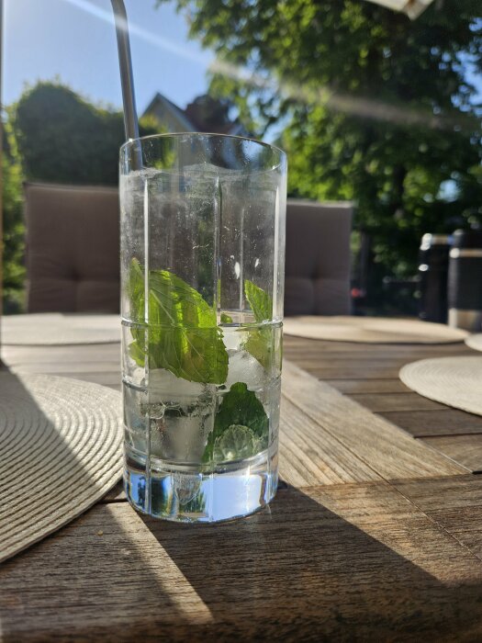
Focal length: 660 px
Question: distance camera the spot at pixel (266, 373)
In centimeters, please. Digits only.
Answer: 31.4

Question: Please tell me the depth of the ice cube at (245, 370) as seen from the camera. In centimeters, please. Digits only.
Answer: 30.2

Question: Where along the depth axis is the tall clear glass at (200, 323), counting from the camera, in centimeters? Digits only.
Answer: 29.4

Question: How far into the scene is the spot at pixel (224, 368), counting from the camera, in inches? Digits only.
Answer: 11.6

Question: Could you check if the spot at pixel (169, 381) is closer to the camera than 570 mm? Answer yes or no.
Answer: Yes

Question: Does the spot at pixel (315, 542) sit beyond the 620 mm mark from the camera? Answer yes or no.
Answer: No

